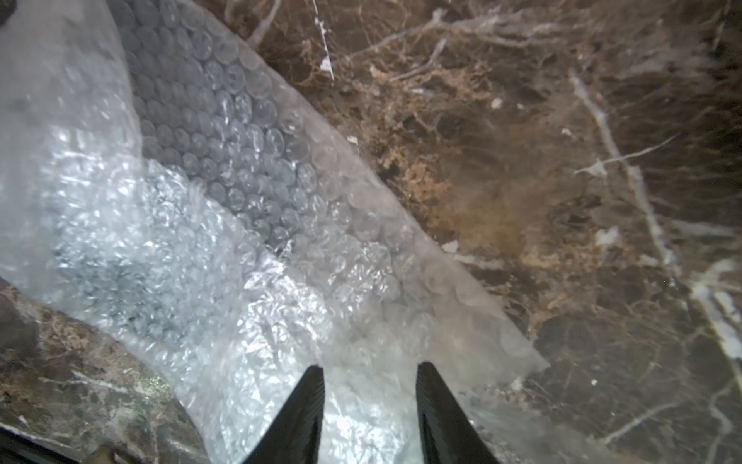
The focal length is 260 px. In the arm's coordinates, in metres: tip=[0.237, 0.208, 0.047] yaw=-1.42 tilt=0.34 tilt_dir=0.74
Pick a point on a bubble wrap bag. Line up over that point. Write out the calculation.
Bubble wrap bag: pixel (235, 248)
Going straight down, the gripper lands at: (386, 322)
Offset right in the image: about -0.073 m
Offset up in the image: about 0.035 m
Image right, in the arm's axes = (cos(yaw), sin(yaw)) = (cos(-1.42), sin(-1.42)) = (0.150, -0.989)
Image up, in the arm's axes = (-sin(yaw), cos(yaw)) = (0.989, 0.150)
Move = offset right * image right + offset up * image up = -0.073 * (0.150, -0.989) + 0.035 * (0.989, 0.150) = (0.024, 0.077) m
New position = tip + move = (0.237, 0.208) + (0.024, 0.077) = (0.261, 0.285) m
Length of the move = sqrt(0.024^2 + 0.077^2) = 0.081 m
Lined up before moving (within 0.02 m)? 0.081 >= 0.02, so no
